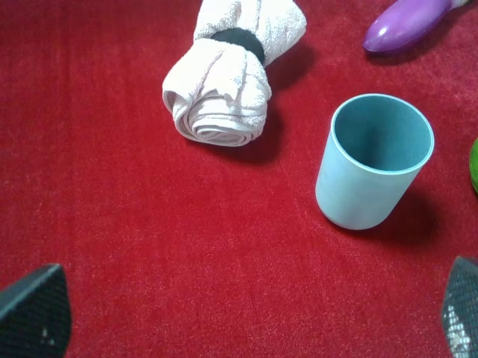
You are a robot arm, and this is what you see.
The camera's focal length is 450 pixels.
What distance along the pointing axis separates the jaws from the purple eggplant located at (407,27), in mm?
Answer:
400 millimetres.
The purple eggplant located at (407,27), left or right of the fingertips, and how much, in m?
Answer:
Right: 0.17 metres.
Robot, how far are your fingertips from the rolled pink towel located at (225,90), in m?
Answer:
0.25 metres.
